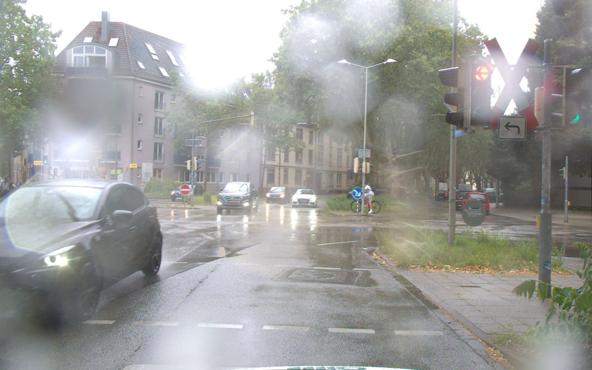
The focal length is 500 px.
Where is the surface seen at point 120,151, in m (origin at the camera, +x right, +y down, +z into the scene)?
(-19.07, -3.08, 52.68)

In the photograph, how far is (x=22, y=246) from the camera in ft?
17.4

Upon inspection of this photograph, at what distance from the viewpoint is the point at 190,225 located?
29.8m

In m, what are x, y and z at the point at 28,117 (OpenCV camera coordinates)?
(-18.79, -4.28, 34.30)

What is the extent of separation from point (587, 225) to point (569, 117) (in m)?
1.45

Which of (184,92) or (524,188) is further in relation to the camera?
(184,92)

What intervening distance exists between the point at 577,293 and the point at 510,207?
123 feet

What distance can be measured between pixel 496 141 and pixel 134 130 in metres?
50.4

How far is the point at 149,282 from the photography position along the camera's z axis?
7330 mm

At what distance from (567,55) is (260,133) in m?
61.1

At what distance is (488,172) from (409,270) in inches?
101

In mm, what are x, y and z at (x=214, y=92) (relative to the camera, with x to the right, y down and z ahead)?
(-9948, -9834, 57228)

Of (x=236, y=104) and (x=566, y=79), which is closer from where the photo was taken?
(x=566, y=79)

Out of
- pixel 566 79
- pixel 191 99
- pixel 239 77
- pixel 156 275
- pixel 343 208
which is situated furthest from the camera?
pixel 239 77

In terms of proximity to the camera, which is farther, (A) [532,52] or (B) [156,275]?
(B) [156,275]

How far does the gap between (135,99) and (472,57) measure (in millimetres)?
50532

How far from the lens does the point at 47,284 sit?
17.4 ft

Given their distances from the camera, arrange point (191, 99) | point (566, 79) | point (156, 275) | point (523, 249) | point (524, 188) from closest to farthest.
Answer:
1. point (566, 79)
2. point (156, 275)
3. point (523, 249)
4. point (524, 188)
5. point (191, 99)

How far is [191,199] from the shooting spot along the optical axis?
1172 inches

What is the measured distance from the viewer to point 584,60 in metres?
6.73

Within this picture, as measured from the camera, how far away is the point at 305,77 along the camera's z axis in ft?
110

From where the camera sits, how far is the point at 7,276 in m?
5.21

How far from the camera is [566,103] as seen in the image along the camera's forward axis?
270 inches
